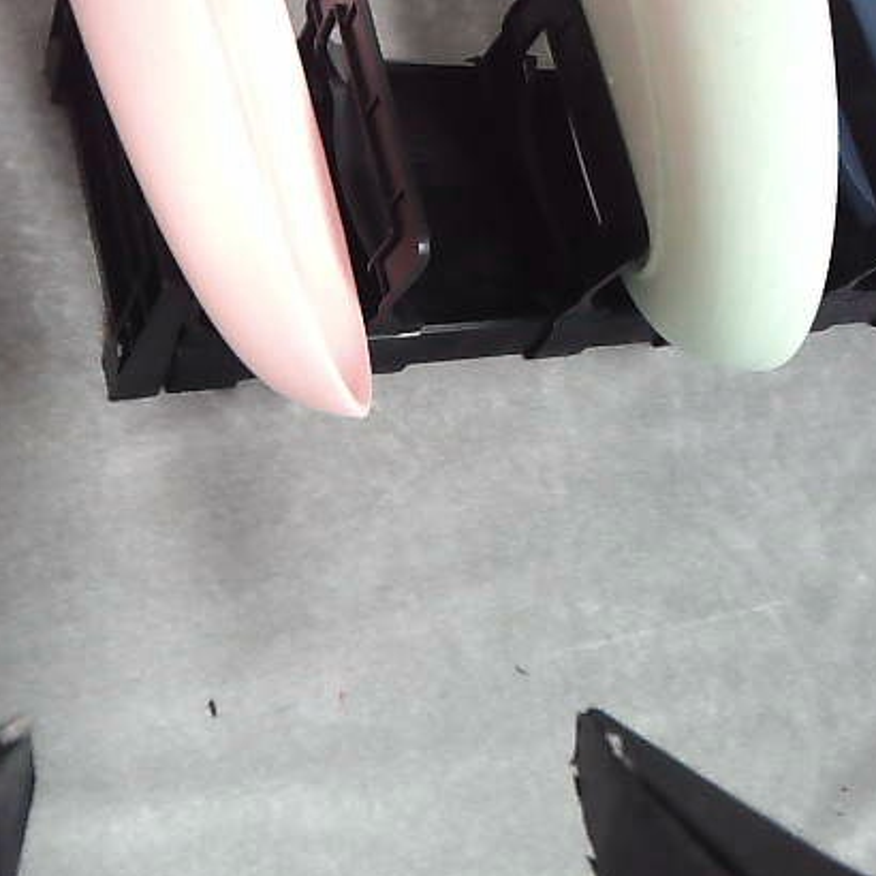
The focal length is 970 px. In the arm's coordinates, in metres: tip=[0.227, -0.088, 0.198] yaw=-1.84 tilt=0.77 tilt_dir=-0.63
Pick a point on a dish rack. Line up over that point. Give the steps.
Dish rack: pixel (483, 169)
Going straight down, the gripper lands at: (116, 814)
Offset right in the picture ≈ 0.120 m
Offset up in the picture ≈ 0.234 m
Picture right, in the arm's axes = (cos(yaw), sin(yaw)) = (cos(-1.84), sin(-1.84)) = (-0.266, -0.964)
Picture up, in the arm's axes = (-sin(yaw), cos(yaw)) = (0.964, -0.266)
Move = offset right × picture right + offset up × picture up = 0.120 × (-0.266, -0.964) + 0.234 × (0.964, -0.266) = (0.194, -0.178) m
New position = tip + move = (0.227, -0.088) + (0.194, -0.178) = (0.421, -0.266) m
Length of the move = √(0.194² + (-0.178)²) = 0.263 m
Lined up before the move (within 0.02 m)? 0.263 ≥ 0.02, so no
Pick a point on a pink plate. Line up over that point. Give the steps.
Pink plate: pixel (201, 77)
Going straight down, the gripper lands at: (116, 814)
Offset right in the picture ≈ -0.014 m (measured parallel to the ground, though from here the point appears right of the landing spot)
Offset up in the picture ≈ 0.120 m
Picture right, in the arm's axes = (cos(yaw), sin(yaw)) = (cos(-1.84), sin(-1.84)) = (-0.266, -0.964)
Picture up, in the arm's axes = (-sin(yaw), cos(yaw)) = (0.964, -0.266)
Move = offset right × picture right + offset up × picture up = -0.014 × (-0.266, -0.964) + 0.120 × (0.964, -0.266) = (0.119, -0.018) m
New position = tip + move = (0.227, -0.088) + (0.119, -0.018) = (0.346, -0.106) m
Length of the move = √(0.119² + (-0.018)²) = 0.120 m
Lined up before the move (within 0.02 m)? 0.120 ≥ 0.02, so no
